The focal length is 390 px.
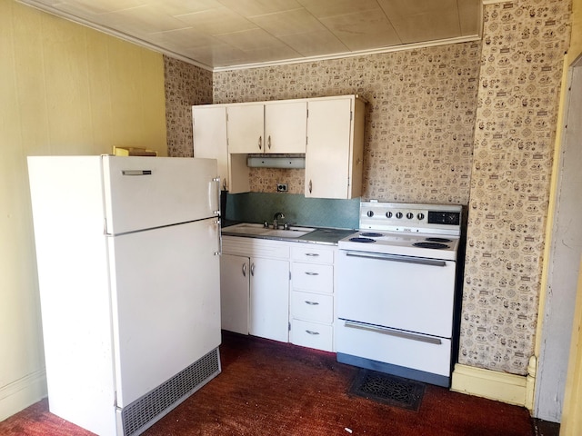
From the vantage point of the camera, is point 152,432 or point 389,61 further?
point 389,61

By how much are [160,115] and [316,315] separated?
1.97 m

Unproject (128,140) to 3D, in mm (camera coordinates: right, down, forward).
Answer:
(-1168, -559, 2809)

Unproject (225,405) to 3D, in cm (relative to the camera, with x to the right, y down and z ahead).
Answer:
(-39, 111, 232)

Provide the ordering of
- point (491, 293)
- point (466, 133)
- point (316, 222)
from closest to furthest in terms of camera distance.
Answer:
point (491, 293) < point (466, 133) < point (316, 222)

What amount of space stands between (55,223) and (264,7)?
164 cm

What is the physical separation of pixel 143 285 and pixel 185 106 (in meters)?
1.87

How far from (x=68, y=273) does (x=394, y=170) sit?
235 centimetres

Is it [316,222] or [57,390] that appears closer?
[57,390]

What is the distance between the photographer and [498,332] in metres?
2.35

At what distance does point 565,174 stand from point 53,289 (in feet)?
9.10

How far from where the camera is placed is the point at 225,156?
3.36m

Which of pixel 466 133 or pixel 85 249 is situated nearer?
pixel 85 249

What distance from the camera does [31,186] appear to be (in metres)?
2.10

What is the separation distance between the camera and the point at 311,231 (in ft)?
10.9

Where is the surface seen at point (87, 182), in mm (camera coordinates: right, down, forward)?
(-969, -171, 1861)

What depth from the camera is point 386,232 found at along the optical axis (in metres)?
3.04

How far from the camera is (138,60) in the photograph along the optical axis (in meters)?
2.85

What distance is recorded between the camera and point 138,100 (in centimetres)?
288

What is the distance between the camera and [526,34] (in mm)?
2102

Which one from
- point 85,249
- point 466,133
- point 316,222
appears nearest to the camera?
point 85,249

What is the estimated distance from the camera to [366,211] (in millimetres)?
3121

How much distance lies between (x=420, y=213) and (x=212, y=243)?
5.13 ft
